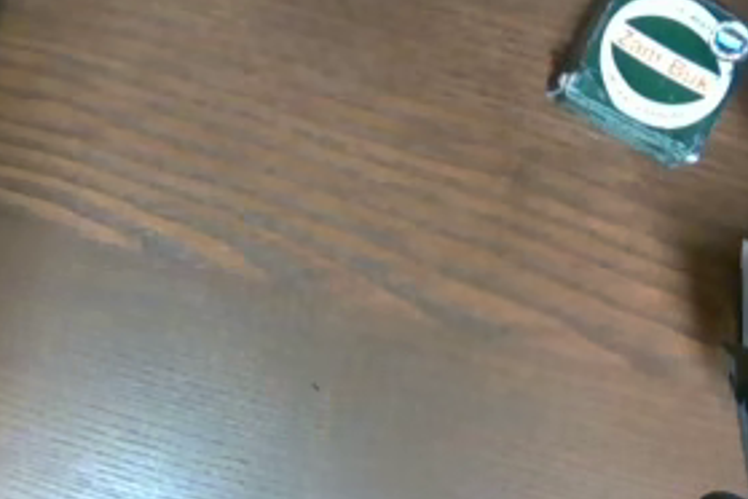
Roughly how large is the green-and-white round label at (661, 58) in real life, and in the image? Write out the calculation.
Real span: about 5.5 cm
Edge pixels: (607, 30), (726, 92)
Span in pixels = sqrt((726 - 607)^2 + (92 - 30)^2) = 134 px
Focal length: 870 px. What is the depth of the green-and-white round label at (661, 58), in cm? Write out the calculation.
Depth = focal length * real span / span in pixels = 870 * 5.5 / 134 = 35.7 cm
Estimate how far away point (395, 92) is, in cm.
38.4
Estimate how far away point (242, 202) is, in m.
0.383
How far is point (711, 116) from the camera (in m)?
0.357
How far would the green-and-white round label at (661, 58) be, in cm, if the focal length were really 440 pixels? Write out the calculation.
Depth = focal length * real span / span in pixels = 440 * 5.5 / 134 = 18.1 cm
